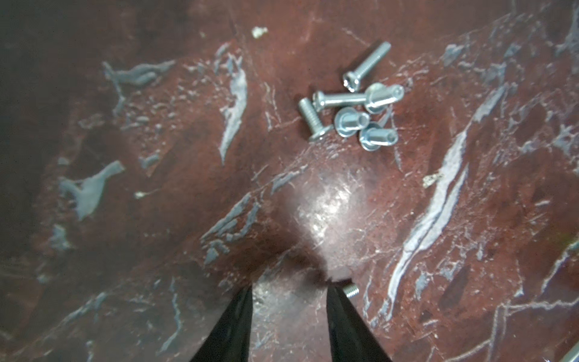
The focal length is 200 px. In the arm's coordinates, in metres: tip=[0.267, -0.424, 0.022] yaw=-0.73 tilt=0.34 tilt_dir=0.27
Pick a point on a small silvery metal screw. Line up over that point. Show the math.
Small silvery metal screw: at (352, 77)
Going straight down, the gripper lands at: (286, 287)
Gap right in the picture ~ 0.025 m
Gap up in the picture ~ 0.089 m
Picture right, in the arm's axes = (cos(yaw), sin(yaw)) = (cos(-0.73), sin(-0.73)) = (0.745, -0.667)
Picture up, in the arm's axes = (-sin(yaw), cos(yaw)) = (0.667, 0.745)
Move = gap right * picture right + gap up * picture up = 0.025 * (0.745, -0.667) + 0.089 * (0.667, 0.745) = (0.078, 0.050) m
Target = tip + move = (0.267, -0.424) + (0.078, 0.050) = (0.345, -0.374) m
Distance to move = sqrt(0.078**2 + 0.050**2) = 0.093 m
Lined up already (within 0.02 m)? 0.093 >= 0.02, so no
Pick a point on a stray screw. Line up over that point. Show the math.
Stray screw: at (324, 101)
Going straight down, the gripper lands at: (286, 287)
Gap right in the picture ~ 0.014 m
Gap up in the picture ~ 0.081 m
Picture right, in the arm's axes = (cos(yaw), sin(yaw)) = (cos(-0.73), sin(-0.73)) = (0.745, -0.667)
Picture up, in the arm's axes = (-sin(yaw), cos(yaw)) = (0.667, 0.745)
Move = gap right * picture right + gap up * picture up = 0.014 * (0.745, -0.667) + 0.081 * (0.667, 0.745) = (0.064, 0.051) m
Target = tip + move = (0.267, -0.424) + (0.064, 0.051) = (0.331, -0.373) m
Distance to move = sqrt(0.064**2 + 0.051**2) = 0.082 m
Lined up already (within 0.02 m)? 0.082 >= 0.02, so no
